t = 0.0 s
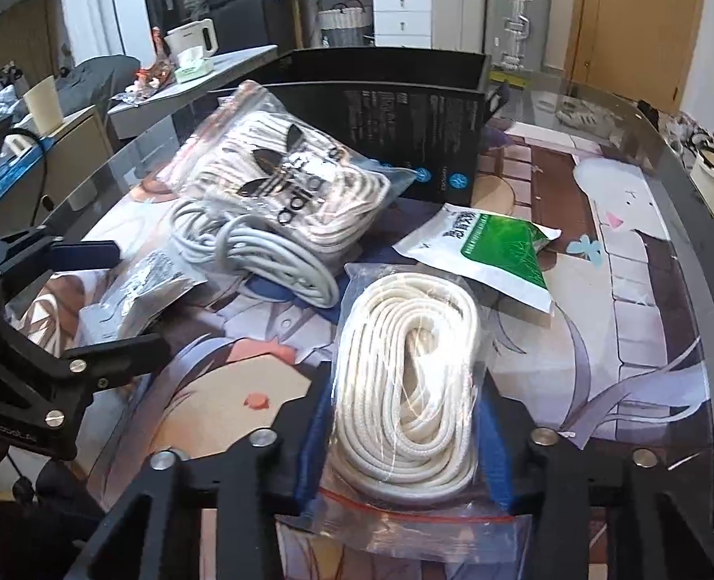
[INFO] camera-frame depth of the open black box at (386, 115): 172mm
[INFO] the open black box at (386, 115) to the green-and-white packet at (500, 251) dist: 97mm
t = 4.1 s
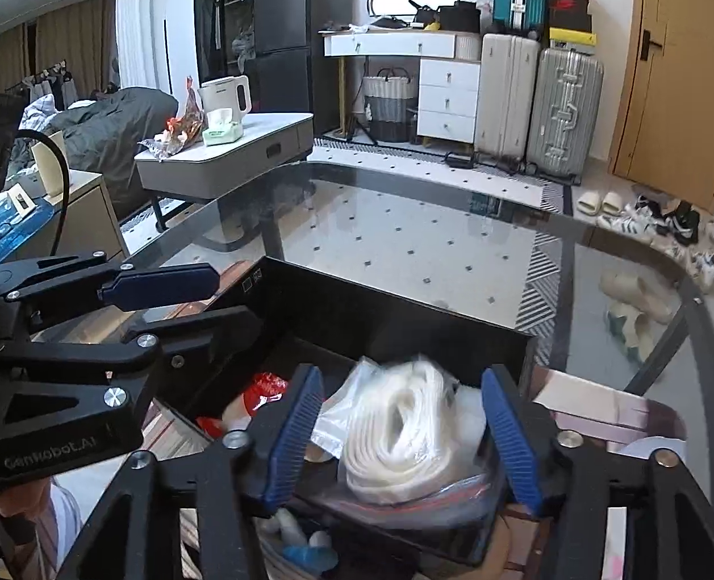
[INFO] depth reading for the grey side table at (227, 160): 1017mm
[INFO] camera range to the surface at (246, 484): 65mm
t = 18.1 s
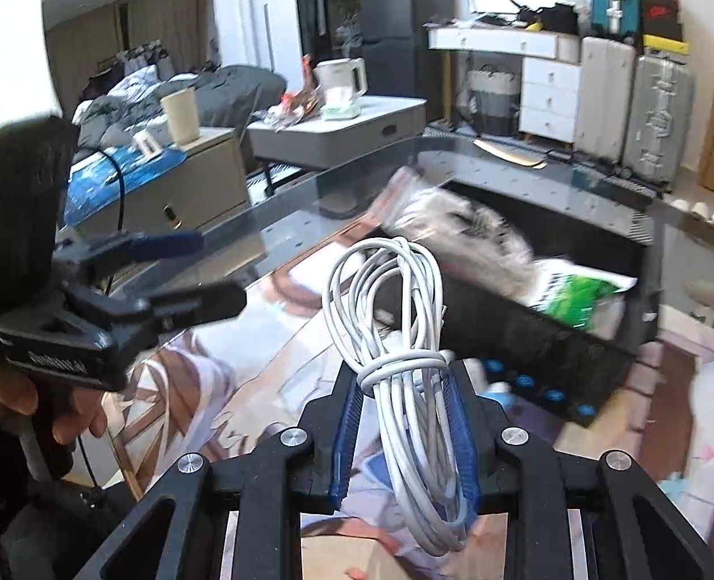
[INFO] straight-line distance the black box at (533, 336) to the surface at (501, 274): 61mm
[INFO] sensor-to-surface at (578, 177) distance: 465mm
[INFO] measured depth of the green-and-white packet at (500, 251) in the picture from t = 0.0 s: 137mm
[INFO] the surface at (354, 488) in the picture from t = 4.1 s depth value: 136mm
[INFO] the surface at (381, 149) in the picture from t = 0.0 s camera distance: 190mm
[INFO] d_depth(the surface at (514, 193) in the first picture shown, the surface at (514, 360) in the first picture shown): 75mm
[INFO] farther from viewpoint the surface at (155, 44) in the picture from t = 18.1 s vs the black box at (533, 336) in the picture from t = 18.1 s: the surface at (155, 44) in the picture from t = 18.1 s
